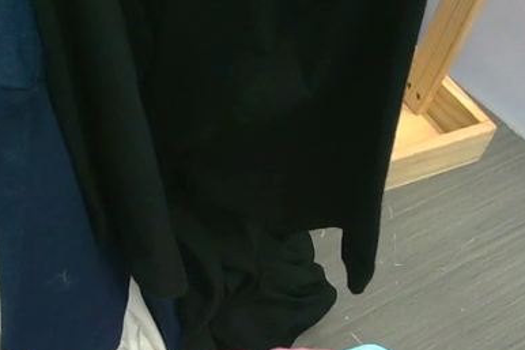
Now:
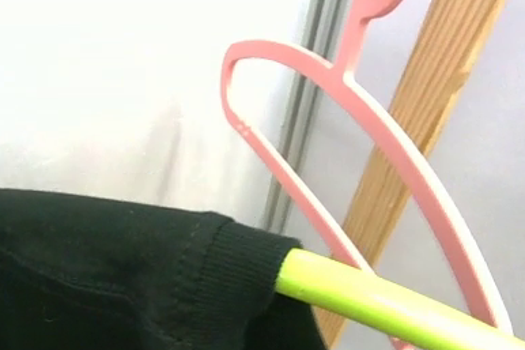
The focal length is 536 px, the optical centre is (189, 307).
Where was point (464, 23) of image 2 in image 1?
out of view
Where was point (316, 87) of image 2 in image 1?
out of view
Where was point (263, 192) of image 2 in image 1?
out of view
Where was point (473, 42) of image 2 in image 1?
out of view
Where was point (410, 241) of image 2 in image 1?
out of view
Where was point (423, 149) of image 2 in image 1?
out of view
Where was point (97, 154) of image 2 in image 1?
out of view
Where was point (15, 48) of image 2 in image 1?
out of view
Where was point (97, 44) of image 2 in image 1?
out of view
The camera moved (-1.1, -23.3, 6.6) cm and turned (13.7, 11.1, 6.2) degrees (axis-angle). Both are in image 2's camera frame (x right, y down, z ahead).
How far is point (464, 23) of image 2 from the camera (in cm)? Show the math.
In image 1: out of view, so can't triangulate
Estimated depth ≈ 37.6 cm
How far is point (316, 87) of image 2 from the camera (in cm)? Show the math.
In image 1: out of view, so can't triangulate
Estimated depth ≈ 69.5 cm
